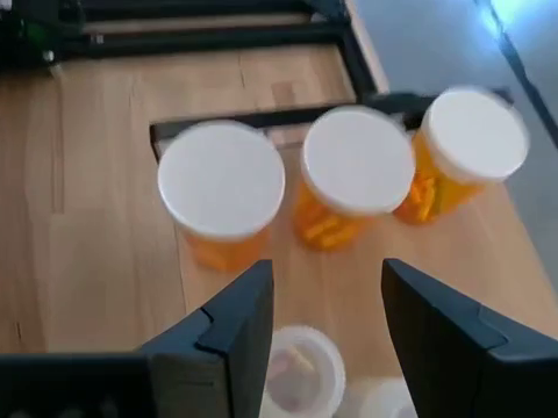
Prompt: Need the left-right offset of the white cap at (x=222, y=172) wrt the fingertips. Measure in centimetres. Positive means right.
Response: -3.8

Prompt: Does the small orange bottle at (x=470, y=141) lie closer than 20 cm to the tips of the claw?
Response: yes

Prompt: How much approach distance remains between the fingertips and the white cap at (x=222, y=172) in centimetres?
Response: 3.3

